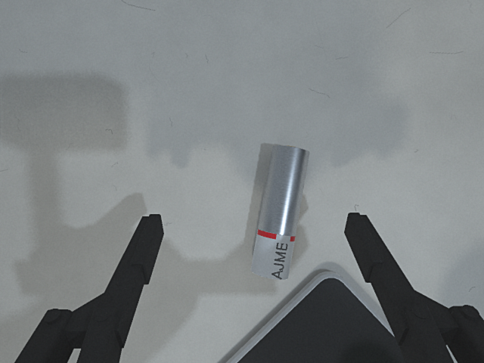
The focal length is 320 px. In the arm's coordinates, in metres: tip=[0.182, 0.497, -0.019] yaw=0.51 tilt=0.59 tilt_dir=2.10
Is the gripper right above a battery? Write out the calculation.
Battery: at (280, 212)
Going straight down, the gripper lands at: (252, 216)
Error right in the image ~ 0.014 m
Error up in the image ~ 0.003 m
Image right, in the arm's axes = (cos(yaw), sin(yaw)) = (cos(0.51), sin(0.51)) = (0.873, 0.488)
Image up, in the arm's axes = (-sin(yaw), cos(yaw)) = (-0.488, 0.873)
Move = error right * image right + error up * image up = 0.014 * (0.873, 0.488) + 0.003 * (-0.488, 0.873) = (0.011, 0.009) m
Goal = tip + move = (0.182, 0.497) + (0.011, 0.009) = (0.193, 0.506) m
Distance to move = sqrt(0.011**2 + 0.009**2) = 0.014 m
Lined up (within 0.02 m)? 0.014 < 0.02, so yes
